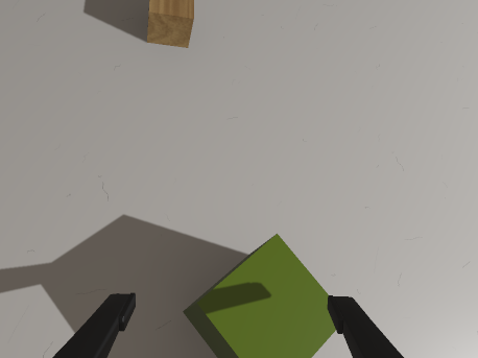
Q: How should I move — left/right, up/down — so the gripper aims at the block at (264, 308), in cm? Digits only. Count right and up as positive.
A: 1.2, -0.7
Q: How far is the cube at (170, 14) from the end effector fingertips, in cm? Digits only.
A: 15.6
Q: The gripper should point straight at point (161, 25). How far must it move in each in-plane direction, in cm? Digits only. Use signs: + is right and up.
A: -4.0, 10.9
Q: State the distance between the gripper fingertips and point (476, 157). Report lengths in cm. Digits only.
A: 21.3
Q: Relative to the gripper, how far over to the left or right is point (430, 216), in cm? Digits only. Positive means right.
A: 11.8
Q: remaining end effector advance to point (430, 216), in cm? Digits only.
A: 9.8
